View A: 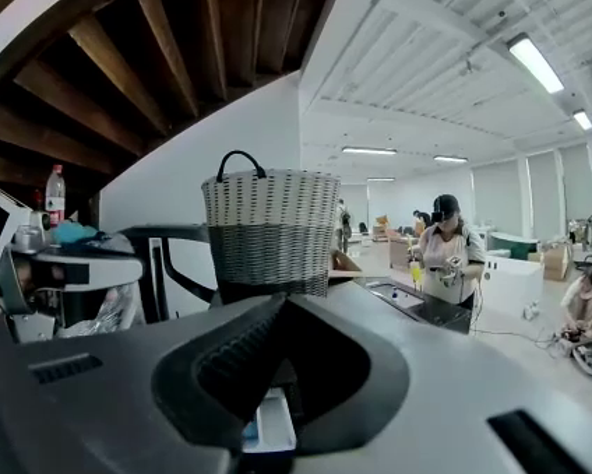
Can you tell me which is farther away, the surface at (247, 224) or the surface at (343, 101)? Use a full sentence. Comparing the surface at (247, 224) with the surface at (343, 101), the object at greater depth is the surface at (343, 101).
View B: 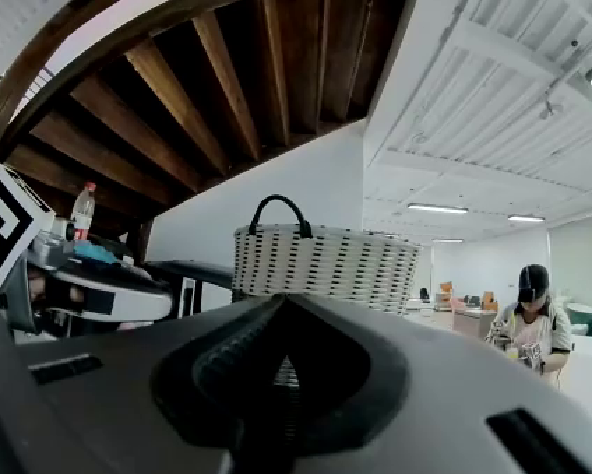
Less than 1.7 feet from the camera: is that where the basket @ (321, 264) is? yes
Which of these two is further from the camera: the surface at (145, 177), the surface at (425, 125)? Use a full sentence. Of the two, the surface at (145, 177) and the surface at (425, 125), the farther is the surface at (425, 125).
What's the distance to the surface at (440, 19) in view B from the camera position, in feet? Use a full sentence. The depth of the surface at (440, 19) in view B is 1.9 feet.
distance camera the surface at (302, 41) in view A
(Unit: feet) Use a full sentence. The range from the camera to the surface at (302, 41) in view A is 4.2 feet.
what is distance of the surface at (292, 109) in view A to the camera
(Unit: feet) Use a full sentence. The range from the camera to the surface at (292, 109) in view A is 5.6 feet.
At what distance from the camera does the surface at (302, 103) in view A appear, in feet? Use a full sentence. The range from the camera to the surface at (302, 103) in view A is 6.8 feet.
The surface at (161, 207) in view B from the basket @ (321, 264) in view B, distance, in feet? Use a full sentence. The vector from the surface at (161, 207) in view B to the basket @ (321, 264) in view B has a length of 5.8 feet.
